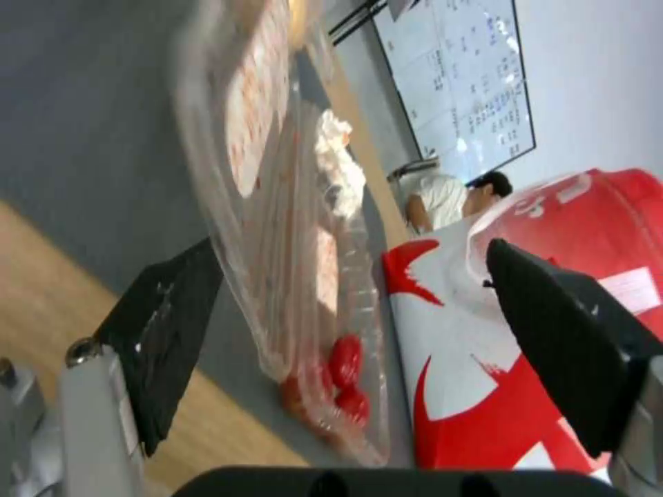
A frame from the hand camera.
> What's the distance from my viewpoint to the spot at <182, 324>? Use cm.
9.2
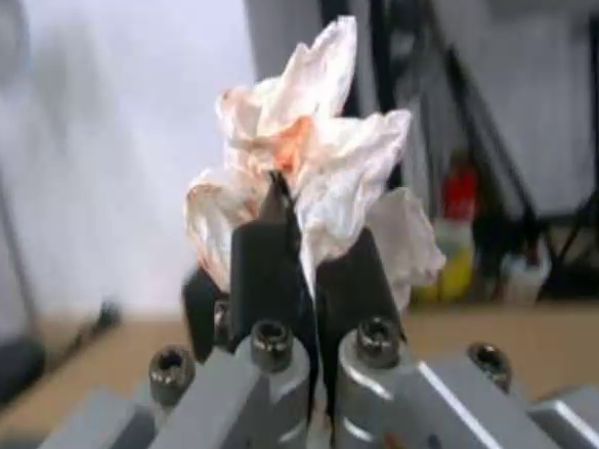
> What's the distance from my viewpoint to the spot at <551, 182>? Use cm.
278.0
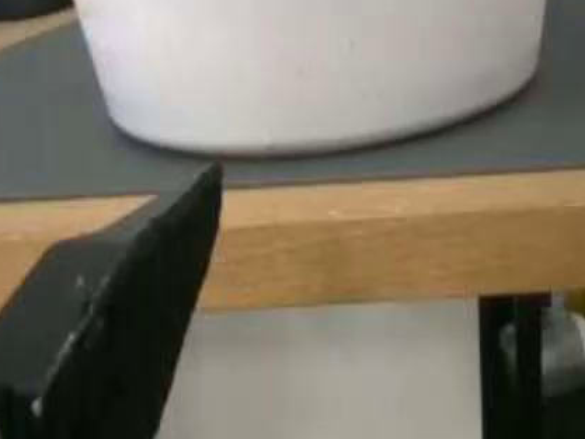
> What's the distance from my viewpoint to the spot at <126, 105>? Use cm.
28.1
